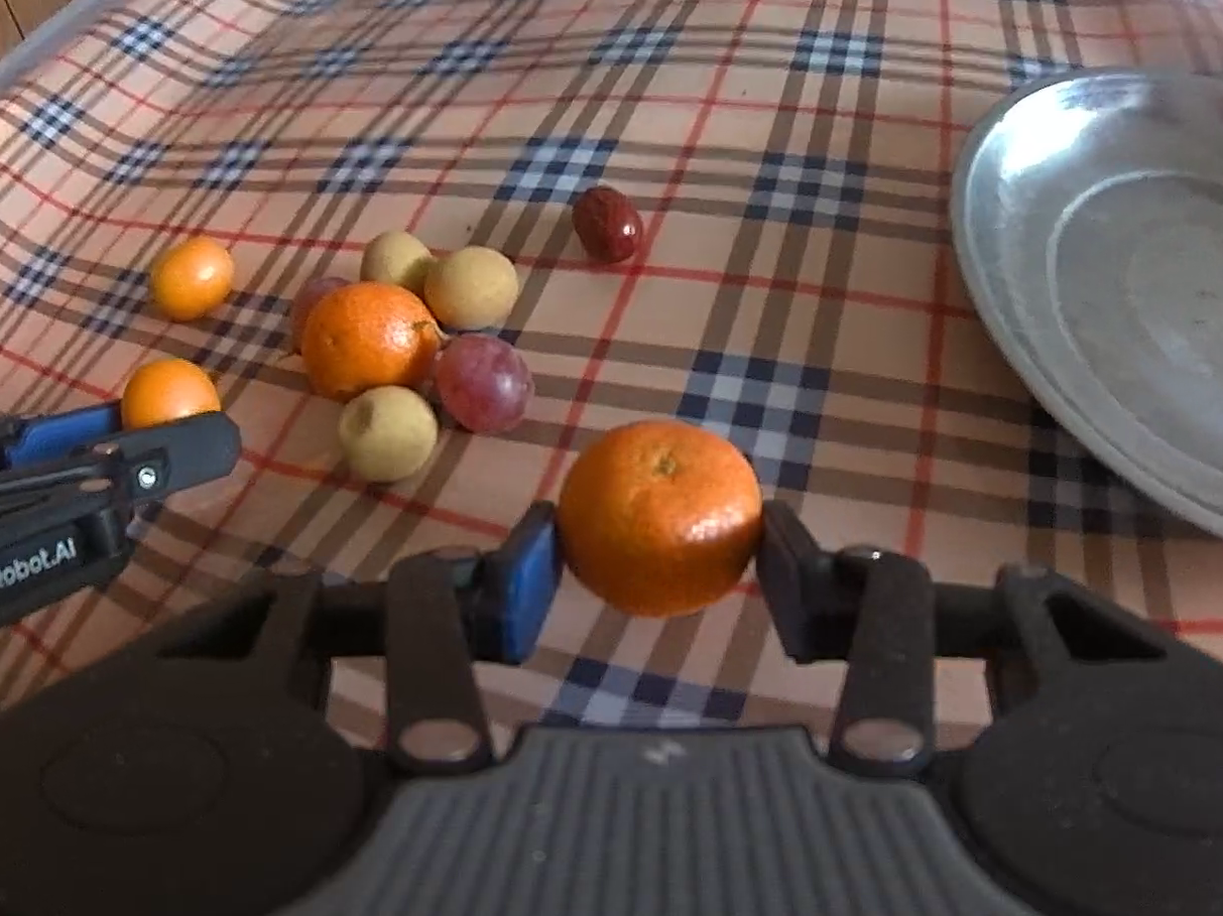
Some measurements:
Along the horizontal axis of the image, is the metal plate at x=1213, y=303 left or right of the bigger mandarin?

right

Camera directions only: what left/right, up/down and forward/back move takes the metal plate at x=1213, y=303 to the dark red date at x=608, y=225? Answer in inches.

left 8, up 1, forward 1

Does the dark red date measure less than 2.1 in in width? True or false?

True

